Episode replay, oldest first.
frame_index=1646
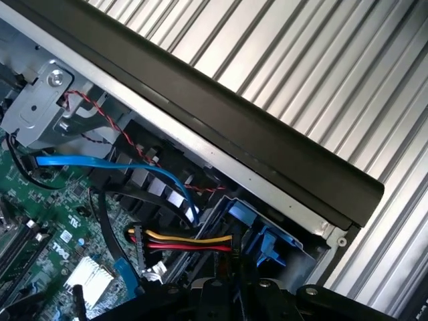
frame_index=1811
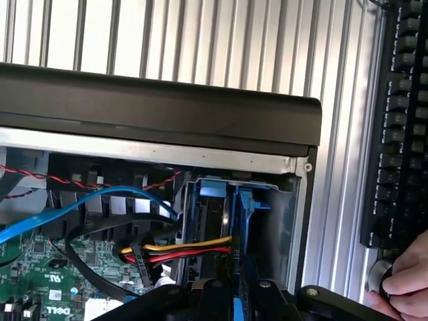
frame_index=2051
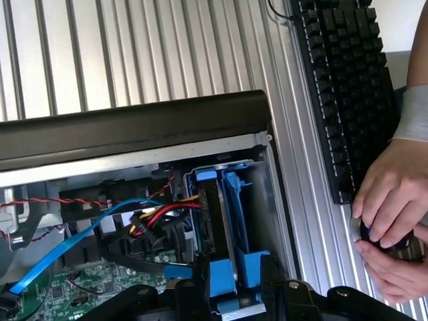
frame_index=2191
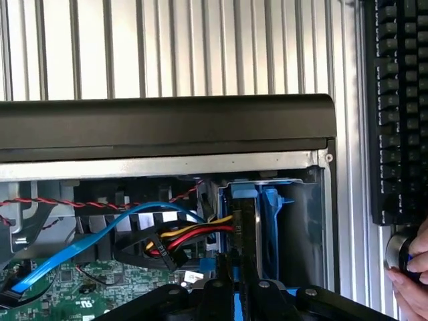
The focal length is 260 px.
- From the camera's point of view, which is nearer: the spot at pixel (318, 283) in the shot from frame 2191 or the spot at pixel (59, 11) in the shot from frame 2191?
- Closer: the spot at pixel (318, 283) in the shot from frame 2191
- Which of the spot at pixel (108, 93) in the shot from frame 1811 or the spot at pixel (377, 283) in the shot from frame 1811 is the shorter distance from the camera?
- The spot at pixel (108, 93) in the shot from frame 1811 sits closer.
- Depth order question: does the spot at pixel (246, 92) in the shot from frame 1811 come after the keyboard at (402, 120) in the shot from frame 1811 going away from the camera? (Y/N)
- N
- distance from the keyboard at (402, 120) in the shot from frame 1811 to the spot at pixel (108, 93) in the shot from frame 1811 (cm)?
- roughly 30.9 centimetres
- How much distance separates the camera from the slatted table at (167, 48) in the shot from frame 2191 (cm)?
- The camera is 32.7 centimetres from the slatted table at (167, 48) in the shot from frame 2191.
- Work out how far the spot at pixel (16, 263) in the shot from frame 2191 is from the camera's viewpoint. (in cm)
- It's about 29.5 centimetres away.
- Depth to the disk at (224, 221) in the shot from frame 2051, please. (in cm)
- The disk at (224, 221) in the shot from frame 2051 sits about 21.4 centimetres away.
